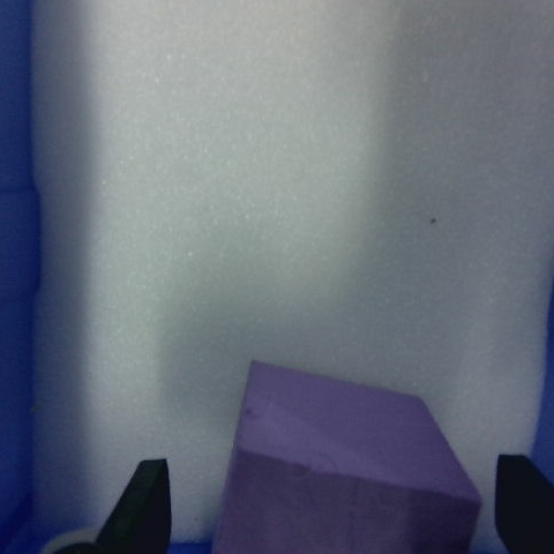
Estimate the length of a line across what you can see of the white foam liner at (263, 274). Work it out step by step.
Actual size: about 16.6 cm
Edges: (43, 274), (553, 274)
Size in pixels = 553 - 43 = 510 px
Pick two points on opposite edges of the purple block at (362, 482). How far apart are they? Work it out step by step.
Actual size: about 5.9 cm
Edges: (231, 457), (479, 506)
Size in pixels = sqrt((479 - 231)^2 + (506 - 457)^2) = 253 px
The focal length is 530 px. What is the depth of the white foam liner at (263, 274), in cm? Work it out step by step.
Depth = focal length * actual size / size in pixels = 530 * 16.6 / 510 = 17.3 cm
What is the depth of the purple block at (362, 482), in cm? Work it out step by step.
Depth = focal length * actual size / size in pixels = 530 * 5.9 / 253 = 12.4 cm
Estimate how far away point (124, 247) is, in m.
0.172
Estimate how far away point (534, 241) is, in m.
0.172
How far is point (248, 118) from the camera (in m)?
0.166
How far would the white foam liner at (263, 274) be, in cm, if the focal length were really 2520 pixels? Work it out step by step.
Depth = focal length * actual size / size in pixels = 2520 * 16.6 / 510 = 82.0 cm
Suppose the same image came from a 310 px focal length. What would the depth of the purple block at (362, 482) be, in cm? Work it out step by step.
Depth = focal length * actual size / size in pixels = 310 * 5.9 / 253 = 7.2 cm
